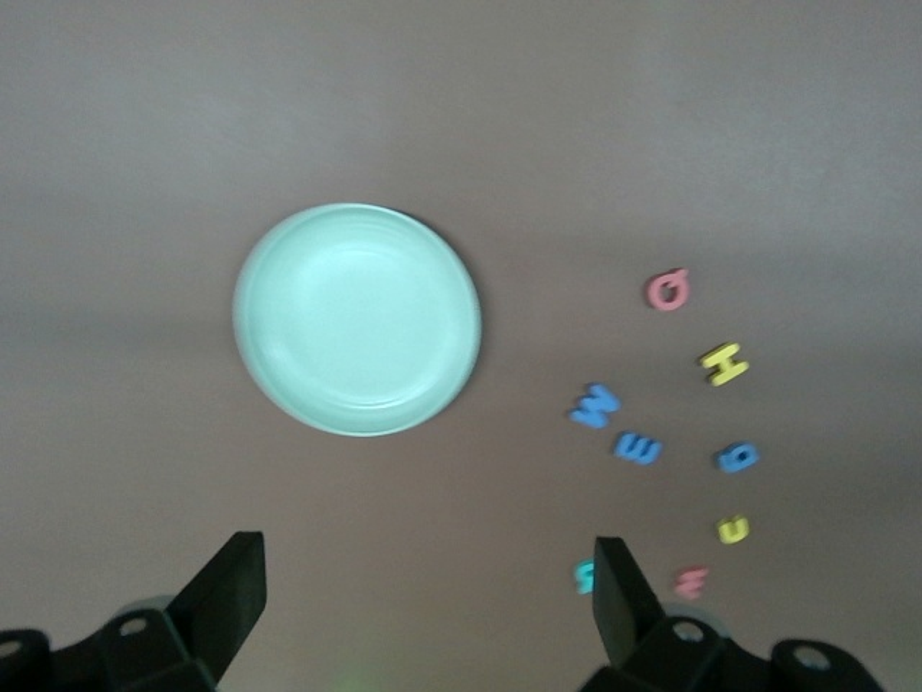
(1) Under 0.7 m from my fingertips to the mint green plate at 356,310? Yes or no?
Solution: Yes.
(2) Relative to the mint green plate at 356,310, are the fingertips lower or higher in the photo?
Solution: Lower.
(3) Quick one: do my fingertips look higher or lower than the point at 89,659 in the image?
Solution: Higher.
